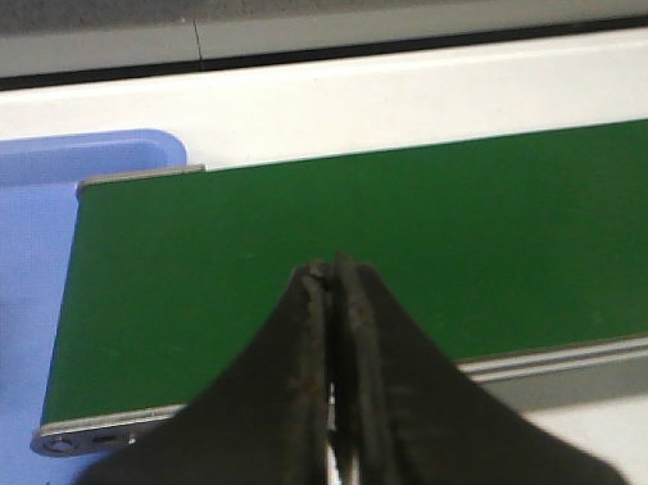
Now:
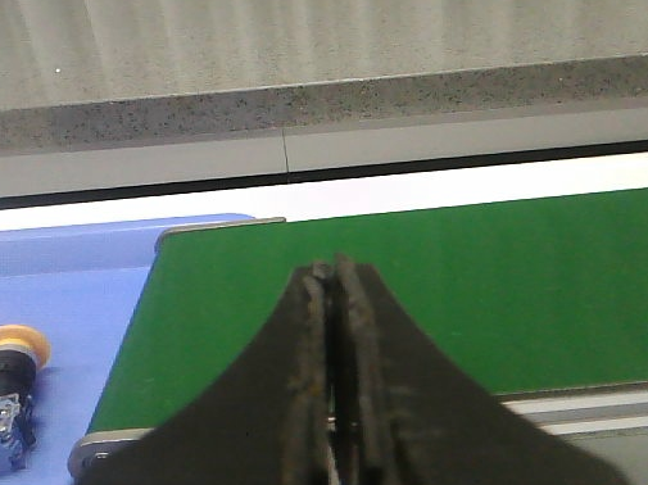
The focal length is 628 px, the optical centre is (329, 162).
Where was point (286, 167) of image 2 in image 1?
[199, 55]
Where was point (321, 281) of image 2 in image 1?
on the gripper
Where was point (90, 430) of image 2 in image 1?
[48, 419]
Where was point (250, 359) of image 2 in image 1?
on the gripper
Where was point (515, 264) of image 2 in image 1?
[415, 226]
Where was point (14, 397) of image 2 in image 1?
out of view
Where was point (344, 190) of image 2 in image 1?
[260, 85]
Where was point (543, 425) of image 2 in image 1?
hidden
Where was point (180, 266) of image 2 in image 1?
[106, 227]
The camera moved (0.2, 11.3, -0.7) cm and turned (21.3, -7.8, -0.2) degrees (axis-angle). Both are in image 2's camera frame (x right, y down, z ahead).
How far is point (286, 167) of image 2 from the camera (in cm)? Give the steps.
Same point in image 1: (199, 55)
Lens distortion: small
Corrected for the turn = (199, 55) rotated by (-21.3, 7.8, 0.2) degrees = (287, 291)
Shift in y = 291 - 167 = 124 px
Pixels from centre = 291 - 162 = 129 px
Depth = (focal length * move down - pixels from centre * move ahead) / shift = (628 * 11.3 - 129 * (-0.7)) / 124 = (7096.4 - (-90.3)) / 124 = 7186.7 / 124 = 58.0 cm
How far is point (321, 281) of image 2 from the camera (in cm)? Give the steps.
Same point in image 1: it moves with the camera, so can't triangulate
Depth by eye ≈ 11.4 cm
